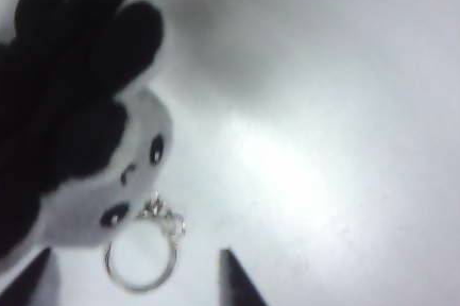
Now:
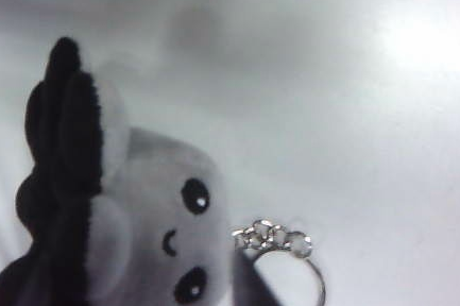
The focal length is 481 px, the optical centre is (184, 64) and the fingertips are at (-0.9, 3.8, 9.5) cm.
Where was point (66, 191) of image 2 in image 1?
[84, 91]
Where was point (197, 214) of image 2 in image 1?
[151, 163]
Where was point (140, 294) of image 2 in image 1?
[85, 201]
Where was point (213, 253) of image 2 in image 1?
[140, 198]
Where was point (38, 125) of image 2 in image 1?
[46, 14]
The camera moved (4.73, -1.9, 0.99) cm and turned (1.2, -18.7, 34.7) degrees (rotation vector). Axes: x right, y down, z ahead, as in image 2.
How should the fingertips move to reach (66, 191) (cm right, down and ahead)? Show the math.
In image 1: (84, 91)
Lens distortion: small
Corrected for the turn = (84, 91) rotated by (-1.2, 18.7, -34.7) degrees = (269, 106)
Parallax in x = 269 − 66 = 203 px
Pixels from centre = 269 − 184 = 85 px
Depth = (focal length × move right − pixels from centre × move ahead) ÷ parallax = (481 × 4.73 − 85 × 0.99) ÷ 203 = (2275.13 − 84.15) ÷ 203 = 2190.98 ÷ 203 = 10.8 cm
Right of the camera = (x − centre x) × depth ÷ focal length = (66 − 184) × 10.8 ÷ 481 = -2.6 cm
Down from the camera = (y − centre y) × depth ÷ focal length = (191 − 64) × 10.8 ÷ 481 = 2.9 cm
From the fingertips = (right, down, depth) − fingertips = (-2.6, 2.9, 10.8) − (-0.9, 3.8, 9.5) = (-1.7, -0.9, 1.3) cm
Would the fingertips close on that exact spot? no
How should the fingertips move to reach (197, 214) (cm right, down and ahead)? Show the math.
In image 1: (151, 163)
Lens distortion: small
Corrected for the turn = (151, 163) rotated by (-1.2, 18.7, -34.7) degrees = (372, 131)
Parallax in x = 372 − 197 = 175 px
Pixels from centre = 372 − 184 = 188 px
Depth = (focal length × move right − pixels from centre × move ahead) ÷ parallax = (481 × 4.73 − 188 × 0.99) ÷ 175 = (2275.13 − 186.12) ÷ 175 = 2089.01 ÷ 175 = 11.9 cm
Right of the camera = (x − centre x) × depth ÷ focal length = (197 − 184) × 11.9 ÷ 481 = 0.3 cm
Down from the camera = (y − centre y) × depth ÷ focal length = (214 − 64) × 11.9 ÷ 481 = 3.7 cm
From the fingertips = (right, down, depth) − fingertips = (0.3, 3.7, 11.9) − (-0.9, 3.8, 9.5) = (1.2, -0.1, 2.4) cm
Would the fingertips close on that exact spot? no
